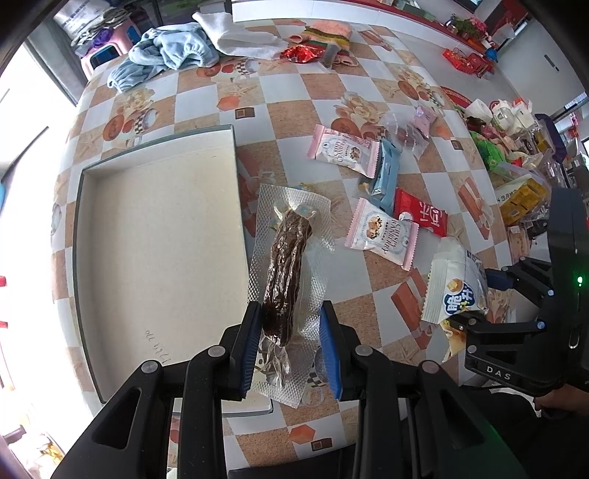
The direct distance between the surface at x=263, y=227 and the surface at x=149, y=358 works out to 0.201 metres.
As the crow flies, the surface at x=169, y=270 to the surface at x=305, y=313 is 0.157 metres.
Looking through the camera, the surface at x=263, y=227 is about 0.120 metres away.
Depth comparison of the surface at x=169, y=270 and the surface at x=305, y=313: the farther is the surface at x=169, y=270.
The camera sees the surface at x=149, y=358 at a depth of 0.191 metres.
Weighing the surface at x=394, y=281 against the surface at x=291, y=206 for camera distance, the nearer is the surface at x=291, y=206.
